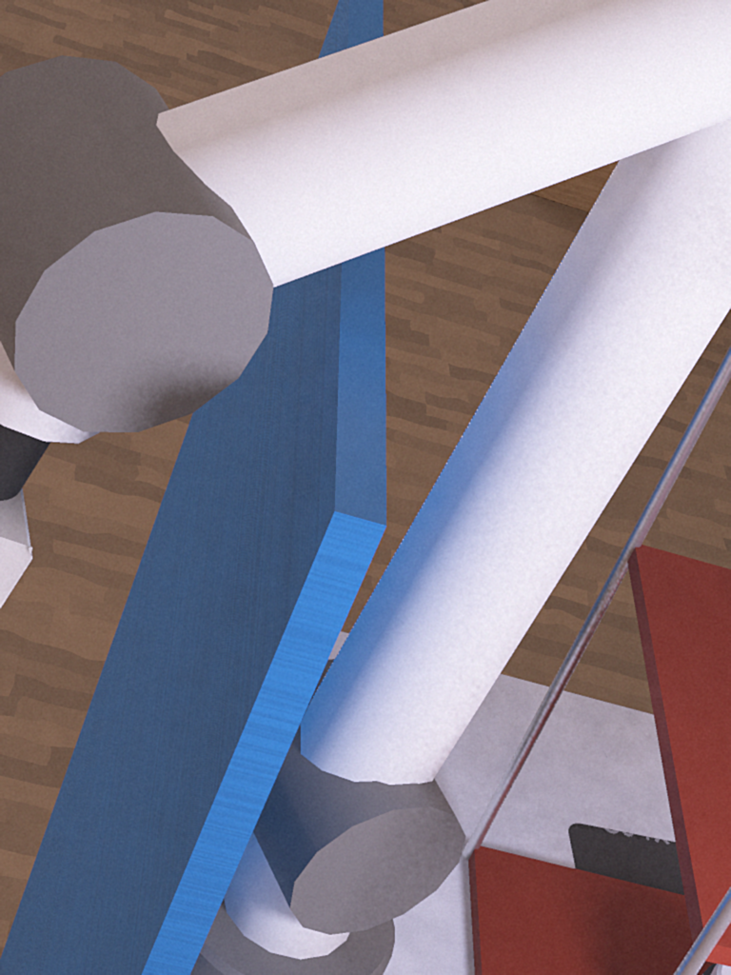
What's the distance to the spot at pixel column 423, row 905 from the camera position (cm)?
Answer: 125 cm
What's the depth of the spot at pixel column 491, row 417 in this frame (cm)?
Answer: 97 cm
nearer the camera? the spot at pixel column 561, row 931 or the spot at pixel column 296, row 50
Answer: The spot at pixel column 561, row 931
